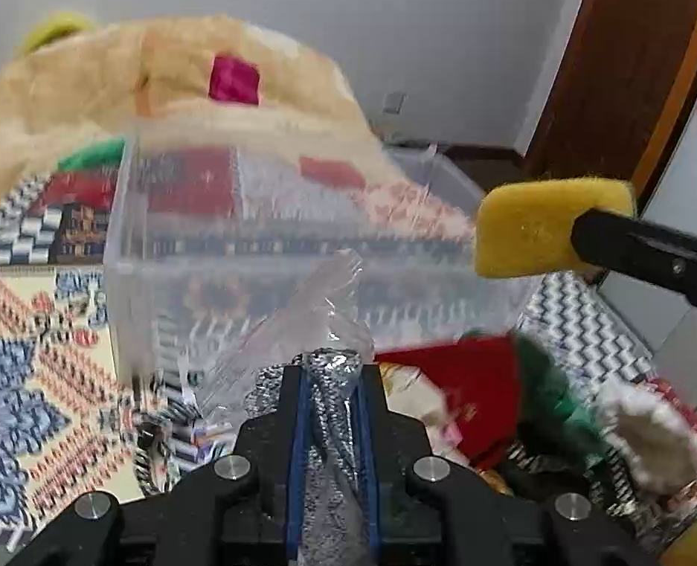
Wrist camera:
How far into the scene is the spot at (x=552, y=225), counting from the camera?
Options: 3.2 inches | 6.0 inches
6.0 inches
How far off is the spot at (x=164, y=143) from whoever took this picture?
Options: 18.1 inches | 28.9 inches | 11.3 inches | 7.1 inches
11.3 inches
Need depth of the spot at (x=264, y=20) from the camera.
Options: 52.9 inches | 76.4 inches | 25.3 inches | 36.6 inches
52.9 inches
In the actual world, the spot at (x=396, y=473) is how far from the spot at (x=593, y=257)?
Options: 6.9 inches | 4.1 inches
4.1 inches
Could you estimate how far the spot at (x=64, y=278) is from the camera?
Options: 4.8 inches | 19.9 inches | 9.7 inches | 2.3 inches
9.7 inches
Is the spot at (x=593, y=257) out past 3 inches from the camera?
Options: No | Yes
Yes
I want to know how far the spot at (x=347, y=518) is from the camera.
Options: 9.6 inches | 14.8 inches | 6.2 inches | 4.0 inches
4.0 inches
